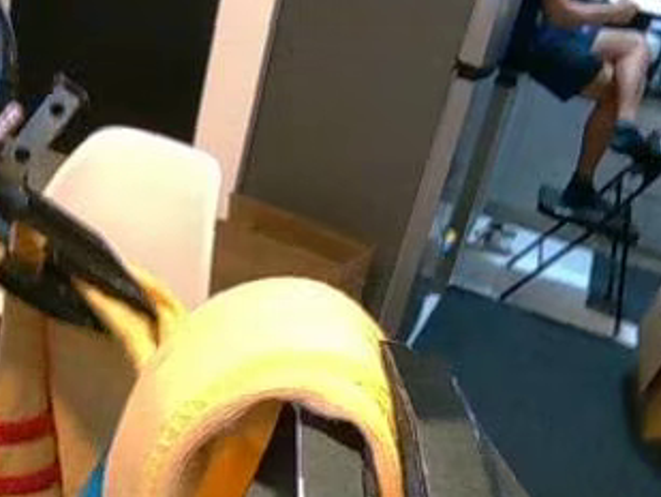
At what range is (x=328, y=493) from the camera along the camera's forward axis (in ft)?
0.250

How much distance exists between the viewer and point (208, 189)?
120.6 cm

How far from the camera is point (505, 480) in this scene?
0.079 metres

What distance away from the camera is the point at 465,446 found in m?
0.079

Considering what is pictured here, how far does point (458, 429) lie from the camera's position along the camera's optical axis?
80 mm

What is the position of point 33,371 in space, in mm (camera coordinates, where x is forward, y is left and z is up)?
(365, 127, -52)

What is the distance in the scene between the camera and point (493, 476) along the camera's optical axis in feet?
0.256

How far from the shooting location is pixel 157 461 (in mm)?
89

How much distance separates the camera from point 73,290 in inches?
12.22

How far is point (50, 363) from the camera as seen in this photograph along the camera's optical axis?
0.369 m
